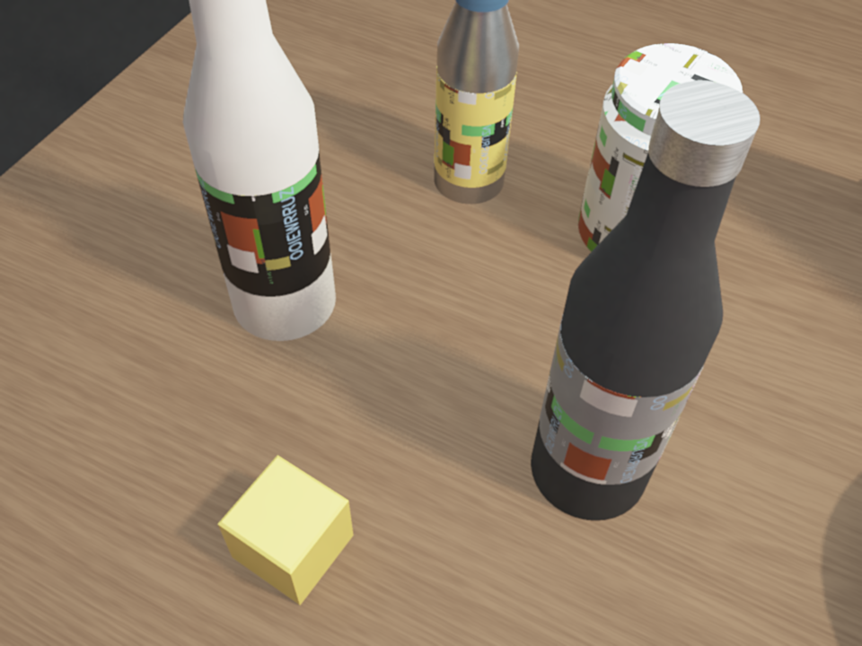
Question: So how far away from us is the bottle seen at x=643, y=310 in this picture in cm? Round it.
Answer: Around 31cm.

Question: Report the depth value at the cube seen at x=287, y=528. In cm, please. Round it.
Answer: Around 39cm.

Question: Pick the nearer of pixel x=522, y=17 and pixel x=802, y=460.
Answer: Pixel x=802, y=460.

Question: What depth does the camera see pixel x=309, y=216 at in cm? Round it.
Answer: Around 43cm.

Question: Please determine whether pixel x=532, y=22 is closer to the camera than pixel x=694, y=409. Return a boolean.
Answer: False

